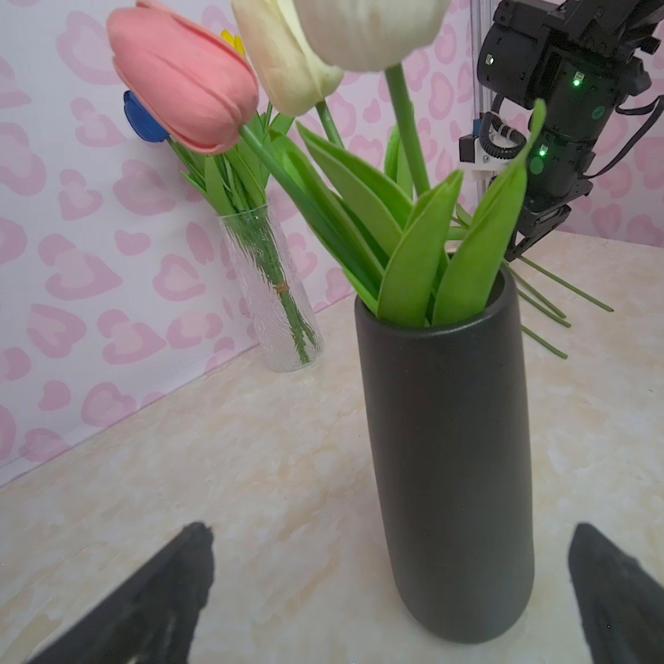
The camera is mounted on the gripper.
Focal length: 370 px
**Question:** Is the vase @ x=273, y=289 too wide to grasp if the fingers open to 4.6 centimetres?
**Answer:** yes

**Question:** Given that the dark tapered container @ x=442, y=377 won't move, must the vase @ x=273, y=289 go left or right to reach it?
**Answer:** right

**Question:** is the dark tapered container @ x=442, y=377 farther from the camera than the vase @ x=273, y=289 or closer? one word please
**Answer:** closer

